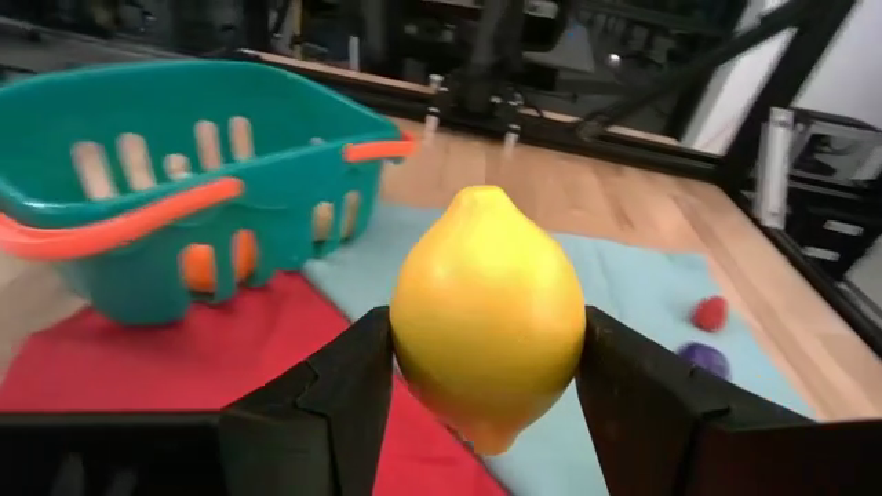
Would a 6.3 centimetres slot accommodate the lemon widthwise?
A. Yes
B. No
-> A. Yes
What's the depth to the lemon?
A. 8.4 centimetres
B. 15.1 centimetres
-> A. 8.4 centimetres
